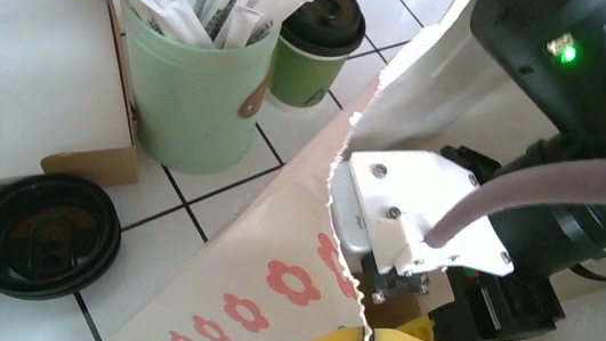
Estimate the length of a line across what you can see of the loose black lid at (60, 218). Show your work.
Real size ≈ 9.1 cm
Opposite edges: (60, 173), (60, 297)
Size in the image = 297 − 173 = 124 px
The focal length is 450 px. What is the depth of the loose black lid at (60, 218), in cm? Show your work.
Distance = focal length × real size ÷ size in the image = 450 × 9.1 ÷ 124 = 33.0 cm
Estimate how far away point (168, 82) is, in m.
0.311
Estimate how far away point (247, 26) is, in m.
0.263
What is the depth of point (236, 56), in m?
0.299
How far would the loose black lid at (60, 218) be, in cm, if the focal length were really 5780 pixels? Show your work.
Distance = focal length × real size ÷ size in the image = 5780 × 9.1 ÷ 124 = 424.2 cm
